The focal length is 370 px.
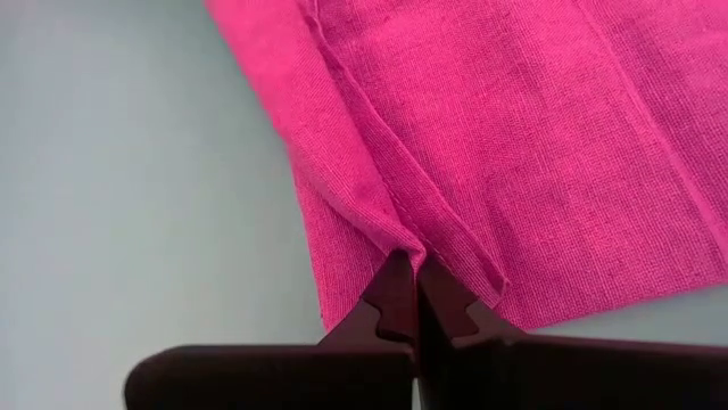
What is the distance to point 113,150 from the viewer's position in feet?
0.493

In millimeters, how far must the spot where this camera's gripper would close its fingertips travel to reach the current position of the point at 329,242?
25

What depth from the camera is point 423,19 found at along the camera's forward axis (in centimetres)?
13.3

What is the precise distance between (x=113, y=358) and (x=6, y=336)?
0.056m

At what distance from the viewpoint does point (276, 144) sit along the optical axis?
0.129 metres

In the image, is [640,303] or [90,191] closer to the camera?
[640,303]

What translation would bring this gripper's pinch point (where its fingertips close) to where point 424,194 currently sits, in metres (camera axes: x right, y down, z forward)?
(0.007, -0.023, 0.008)

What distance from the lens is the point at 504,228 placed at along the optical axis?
113 mm

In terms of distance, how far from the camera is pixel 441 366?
0.067 m

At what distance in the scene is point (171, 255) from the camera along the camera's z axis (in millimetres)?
132

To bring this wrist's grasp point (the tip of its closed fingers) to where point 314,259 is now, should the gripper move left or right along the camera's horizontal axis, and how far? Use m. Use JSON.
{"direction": "left", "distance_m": 0.027}

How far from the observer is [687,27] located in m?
0.111

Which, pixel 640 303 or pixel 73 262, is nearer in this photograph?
pixel 640 303

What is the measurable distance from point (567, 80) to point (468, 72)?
31 millimetres

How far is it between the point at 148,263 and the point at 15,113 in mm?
114

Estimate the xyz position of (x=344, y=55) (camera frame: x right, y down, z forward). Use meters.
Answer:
(-0.009, -0.055, 0.133)

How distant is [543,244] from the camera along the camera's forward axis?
0.359 feet

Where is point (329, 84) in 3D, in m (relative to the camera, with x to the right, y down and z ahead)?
(-0.013, -0.042, 0.126)

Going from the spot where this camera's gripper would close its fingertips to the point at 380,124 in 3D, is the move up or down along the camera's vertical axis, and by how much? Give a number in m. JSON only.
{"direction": "up", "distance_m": 0.046}

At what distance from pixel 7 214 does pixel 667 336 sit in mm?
250

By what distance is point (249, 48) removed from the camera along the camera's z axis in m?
0.131

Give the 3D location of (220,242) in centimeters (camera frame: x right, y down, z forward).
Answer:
(-5.1, 1.2, 12.7)

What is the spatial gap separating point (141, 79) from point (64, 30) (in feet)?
0.202

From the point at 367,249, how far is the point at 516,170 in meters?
0.053
